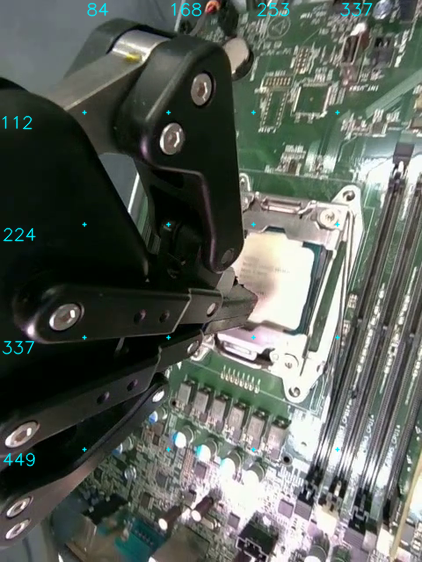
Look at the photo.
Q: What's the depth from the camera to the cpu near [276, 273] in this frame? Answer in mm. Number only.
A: 165
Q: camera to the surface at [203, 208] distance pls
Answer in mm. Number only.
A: 97
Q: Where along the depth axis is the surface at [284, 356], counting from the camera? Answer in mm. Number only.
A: 162
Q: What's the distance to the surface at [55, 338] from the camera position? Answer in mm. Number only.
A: 65
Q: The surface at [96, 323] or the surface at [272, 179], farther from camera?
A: surface at [272, 179]
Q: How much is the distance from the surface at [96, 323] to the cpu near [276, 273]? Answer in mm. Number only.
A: 108
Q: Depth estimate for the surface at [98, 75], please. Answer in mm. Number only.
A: 71
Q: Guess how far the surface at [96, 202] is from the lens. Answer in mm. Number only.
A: 69
